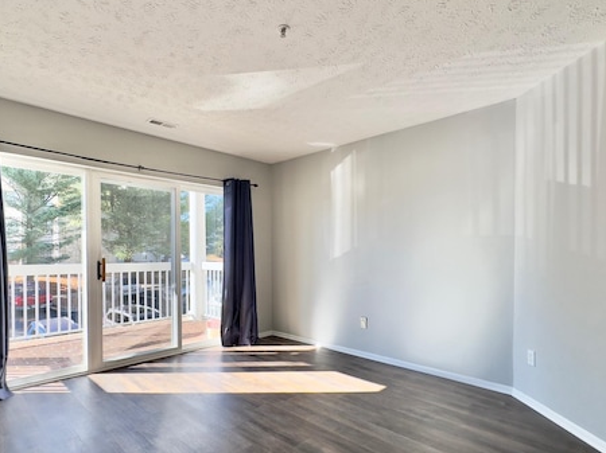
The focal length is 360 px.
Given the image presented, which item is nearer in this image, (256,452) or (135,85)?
(256,452)

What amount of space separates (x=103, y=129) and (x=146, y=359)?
8.10ft

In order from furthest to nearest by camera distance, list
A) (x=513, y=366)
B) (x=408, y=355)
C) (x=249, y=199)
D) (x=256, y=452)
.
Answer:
(x=249, y=199) → (x=408, y=355) → (x=513, y=366) → (x=256, y=452)

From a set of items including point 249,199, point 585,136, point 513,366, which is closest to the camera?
point 585,136

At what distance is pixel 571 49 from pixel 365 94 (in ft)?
4.30

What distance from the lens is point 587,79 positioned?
257 centimetres

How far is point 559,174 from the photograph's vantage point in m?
2.75

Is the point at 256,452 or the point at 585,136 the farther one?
the point at 585,136

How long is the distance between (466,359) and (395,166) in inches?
80.5

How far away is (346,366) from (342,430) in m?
1.44

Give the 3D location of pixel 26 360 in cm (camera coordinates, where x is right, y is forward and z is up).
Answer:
(-290, 339, -141)

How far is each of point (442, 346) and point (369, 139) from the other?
91.8 inches

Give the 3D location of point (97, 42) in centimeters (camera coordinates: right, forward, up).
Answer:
(-127, 221, 112)

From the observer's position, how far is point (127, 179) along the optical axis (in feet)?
12.2

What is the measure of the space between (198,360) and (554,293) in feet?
10.9

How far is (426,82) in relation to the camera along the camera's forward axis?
9.56 feet

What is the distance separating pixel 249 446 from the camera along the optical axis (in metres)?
2.07

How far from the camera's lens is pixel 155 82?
108 inches

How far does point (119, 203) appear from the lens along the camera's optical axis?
369 centimetres

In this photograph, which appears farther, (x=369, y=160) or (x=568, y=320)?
(x=369, y=160)

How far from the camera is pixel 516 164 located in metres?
3.21

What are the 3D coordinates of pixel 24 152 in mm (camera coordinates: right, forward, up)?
(-2413, 2979, 630)

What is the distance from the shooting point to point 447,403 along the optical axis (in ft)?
9.31
